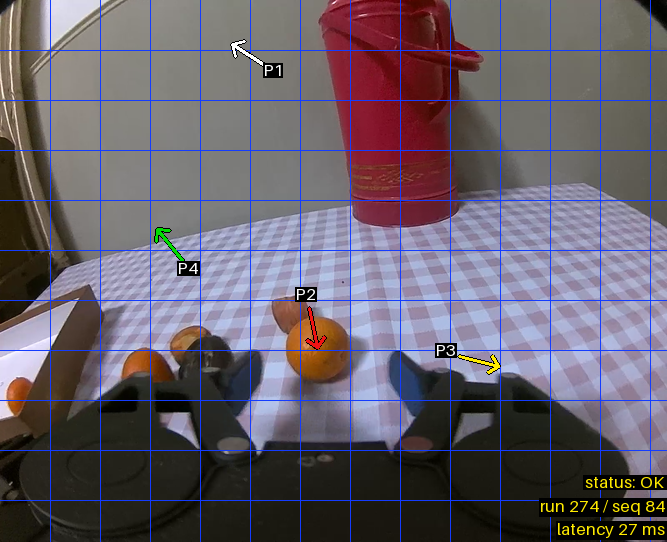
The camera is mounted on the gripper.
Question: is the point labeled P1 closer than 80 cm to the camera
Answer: yes

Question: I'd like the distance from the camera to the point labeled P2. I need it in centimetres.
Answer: 16.4

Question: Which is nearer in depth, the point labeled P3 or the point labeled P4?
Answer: point labeled P3

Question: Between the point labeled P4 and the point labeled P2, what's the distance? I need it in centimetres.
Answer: 51.4

